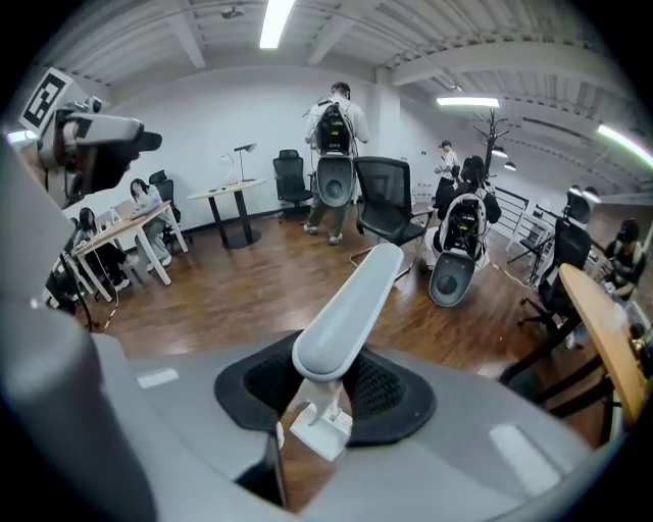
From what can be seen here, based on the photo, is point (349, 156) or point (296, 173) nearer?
point (349, 156)

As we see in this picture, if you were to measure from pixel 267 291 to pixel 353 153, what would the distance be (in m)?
1.374

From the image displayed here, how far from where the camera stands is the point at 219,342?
808mm

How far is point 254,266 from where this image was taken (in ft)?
4.821

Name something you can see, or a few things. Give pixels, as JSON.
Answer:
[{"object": "handle", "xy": [347, 312]}]

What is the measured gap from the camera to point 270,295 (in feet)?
3.831

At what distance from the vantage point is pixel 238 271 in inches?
55.04

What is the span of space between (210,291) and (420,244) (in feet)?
6.344

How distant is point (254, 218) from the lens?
2594 millimetres

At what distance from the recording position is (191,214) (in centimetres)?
205.5

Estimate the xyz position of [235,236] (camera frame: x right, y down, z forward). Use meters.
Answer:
(-1.348, -0.291, 2.035)

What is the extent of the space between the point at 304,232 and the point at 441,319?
71.56 inches

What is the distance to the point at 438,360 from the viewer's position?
707 mm

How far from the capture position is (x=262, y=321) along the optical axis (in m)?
0.966

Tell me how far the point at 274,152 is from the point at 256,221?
1198 millimetres

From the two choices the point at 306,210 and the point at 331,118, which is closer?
the point at 331,118

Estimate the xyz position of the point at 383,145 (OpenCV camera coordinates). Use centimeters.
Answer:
(108.5, -218.1, 255.4)
